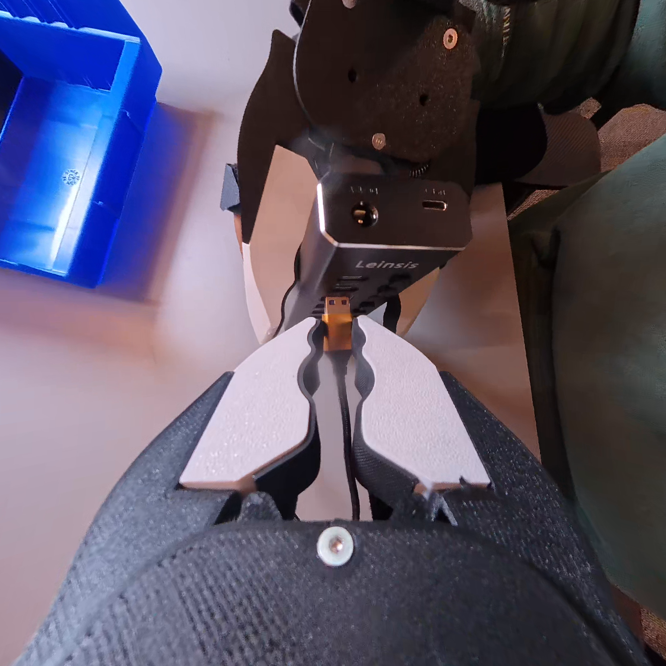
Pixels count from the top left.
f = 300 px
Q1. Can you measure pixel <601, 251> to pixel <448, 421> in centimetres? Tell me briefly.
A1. It comes to 24.0 centimeters.

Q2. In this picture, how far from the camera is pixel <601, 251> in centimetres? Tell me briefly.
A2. 22.3 centimeters.

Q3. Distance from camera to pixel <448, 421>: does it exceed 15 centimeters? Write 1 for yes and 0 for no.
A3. 0

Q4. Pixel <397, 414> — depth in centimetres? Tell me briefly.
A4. It's about 7.9 centimeters away.

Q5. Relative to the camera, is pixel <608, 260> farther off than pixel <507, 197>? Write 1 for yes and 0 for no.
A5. 0

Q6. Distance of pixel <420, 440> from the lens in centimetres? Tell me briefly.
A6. 7.2 centimeters.

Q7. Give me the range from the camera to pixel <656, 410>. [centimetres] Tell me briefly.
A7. Estimated at 18.7 centimeters.

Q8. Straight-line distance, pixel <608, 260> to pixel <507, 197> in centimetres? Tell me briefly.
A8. Best guess: 20.7 centimeters.

